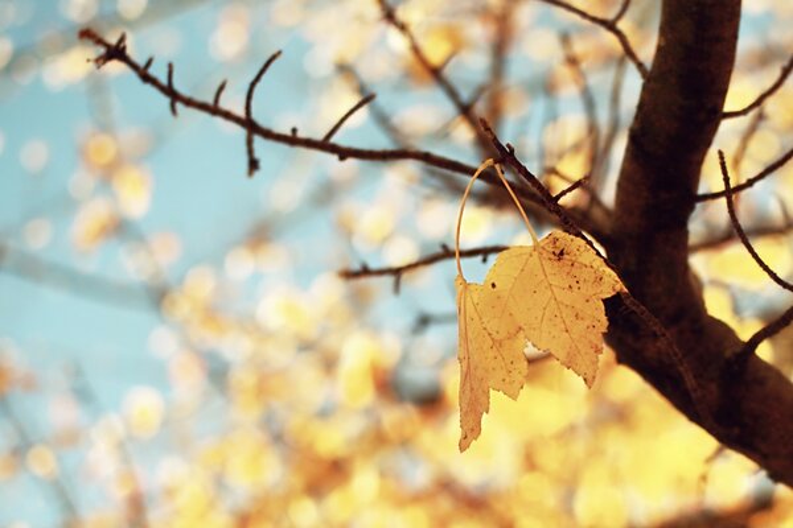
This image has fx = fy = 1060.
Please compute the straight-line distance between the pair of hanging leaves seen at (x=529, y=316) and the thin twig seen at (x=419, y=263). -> 10.4 cm
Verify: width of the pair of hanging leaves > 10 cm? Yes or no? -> no
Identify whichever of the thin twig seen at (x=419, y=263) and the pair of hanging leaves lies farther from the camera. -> the thin twig
